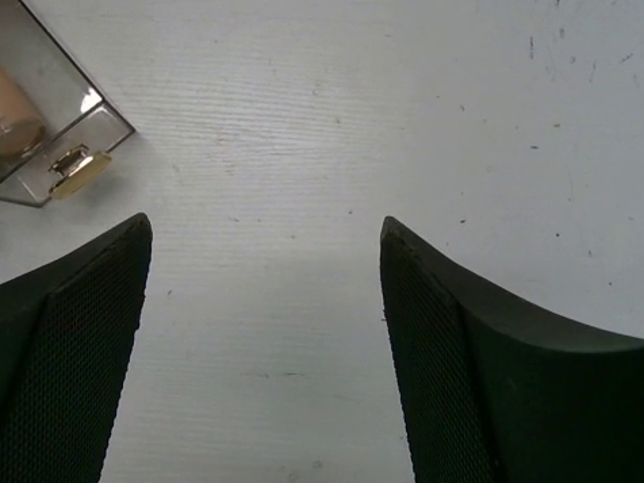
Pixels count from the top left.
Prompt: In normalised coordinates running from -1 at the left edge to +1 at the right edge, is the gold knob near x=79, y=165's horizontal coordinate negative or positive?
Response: negative

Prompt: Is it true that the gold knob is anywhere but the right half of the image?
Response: yes

